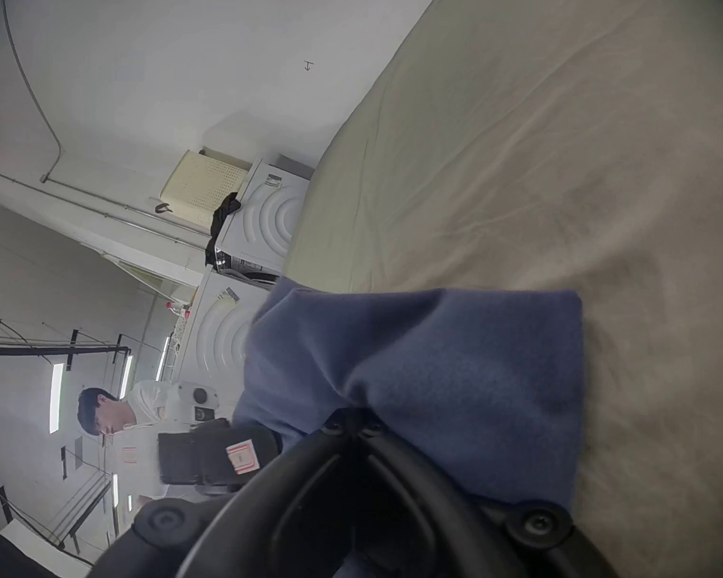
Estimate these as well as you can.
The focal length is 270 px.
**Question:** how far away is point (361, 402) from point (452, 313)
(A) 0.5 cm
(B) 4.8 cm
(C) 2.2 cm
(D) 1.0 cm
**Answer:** B

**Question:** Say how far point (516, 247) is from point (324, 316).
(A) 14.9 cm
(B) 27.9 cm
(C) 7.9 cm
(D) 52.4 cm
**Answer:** C

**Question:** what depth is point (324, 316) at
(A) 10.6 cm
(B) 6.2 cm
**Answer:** A

